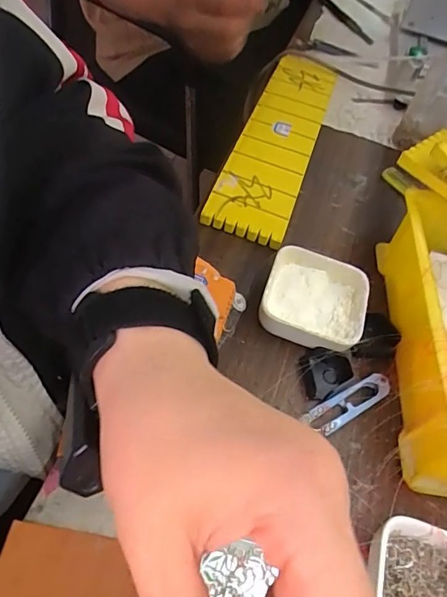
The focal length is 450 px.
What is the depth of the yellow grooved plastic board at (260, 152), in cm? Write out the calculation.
Edges: (299, 57), (238, 237)
Actual size ≈ 21.9 cm
Apparent size = √((299 - 238)² + (237 - 57)²) = 190 px
Distance from the camera = focal length × actual size / apparent size = 450 × 21.9 / 190 = 51.9 cm
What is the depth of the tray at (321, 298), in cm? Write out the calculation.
Edges: (265, 284), (365, 317)
Actual size ≈ 8.8 cm
Apparent size = √((365 - 265)² + (317 - 284)²) = 105 px
Distance from the camera = focal length × actual size / apparent size = 450 × 8.8 / 105 = 37.7 cm
